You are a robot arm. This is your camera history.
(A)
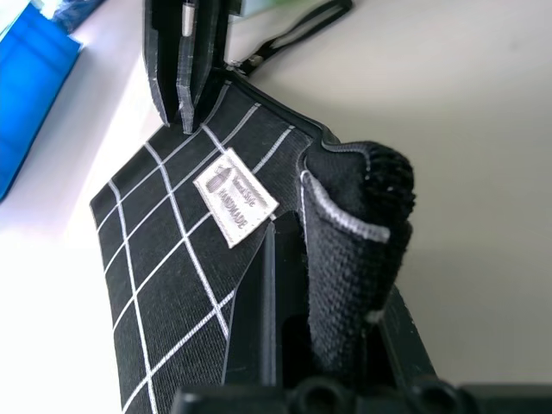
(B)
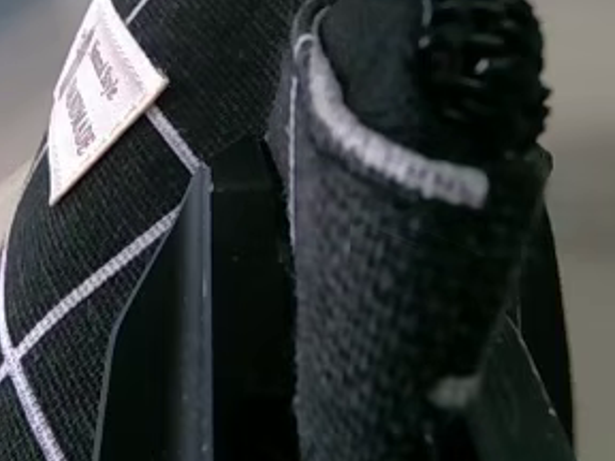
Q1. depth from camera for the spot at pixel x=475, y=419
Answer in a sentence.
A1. Along the camera's viewing axis, the spot at pixel x=475, y=419 is 6.9 cm out.

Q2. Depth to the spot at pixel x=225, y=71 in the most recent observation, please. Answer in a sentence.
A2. From where the picture was taken, the spot at pixel x=225, y=71 in the most recent observation is about 11.7 cm away.

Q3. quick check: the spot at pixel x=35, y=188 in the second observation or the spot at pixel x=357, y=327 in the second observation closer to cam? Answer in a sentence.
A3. Of the spot at pixel x=35, y=188 in the second observation and the spot at pixel x=357, y=327 in the second observation, the lower depth value goes to the spot at pixel x=357, y=327 in the second observation.

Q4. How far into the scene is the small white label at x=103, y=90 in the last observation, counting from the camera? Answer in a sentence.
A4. From where the picture was taken, the small white label at x=103, y=90 in the last observation is about 13.2 cm away.

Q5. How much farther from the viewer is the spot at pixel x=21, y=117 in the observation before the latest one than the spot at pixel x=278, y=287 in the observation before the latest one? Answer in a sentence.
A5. The depth of the spot at pixel x=21, y=117 in the observation before the latest one exceeds that of the spot at pixel x=278, y=287 in the observation before the latest one by 31.9 cm.

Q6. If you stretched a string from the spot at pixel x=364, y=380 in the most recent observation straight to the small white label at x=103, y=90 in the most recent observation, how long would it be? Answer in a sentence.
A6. Measured in 3D, the distance from the spot at pixel x=364, y=380 in the most recent observation to the small white label at x=103, y=90 in the most recent observation is 8.3 cm.

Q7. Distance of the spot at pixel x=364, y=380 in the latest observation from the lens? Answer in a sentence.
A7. Relative to the camera, the spot at pixel x=364, y=380 in the latest observation sits at a depth of 6.6 cm.

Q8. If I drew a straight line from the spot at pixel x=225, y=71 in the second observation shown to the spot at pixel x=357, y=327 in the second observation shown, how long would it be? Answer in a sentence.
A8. The spot at pixel x=357, y=327 in the second observation shown lies at a distance from the spot at pixel x=225, y=71 in the second observation shown of about 6.2 cm.

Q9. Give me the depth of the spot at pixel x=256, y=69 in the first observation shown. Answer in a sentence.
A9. As far as I can tell, the spot at pixel x=256, y=69 in the first observation shown is 20.4 cm from the camera.

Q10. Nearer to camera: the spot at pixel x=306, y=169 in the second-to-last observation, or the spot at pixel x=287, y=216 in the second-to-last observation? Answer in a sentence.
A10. In the depth comparison of the spot at pixel x=306, y=169 in the second-to-last observation and the spot at pixel x=287, y=216 in the second-to-last observation, the closer one is the spot at pixel x=306, y=169 in the second-to-last observation.

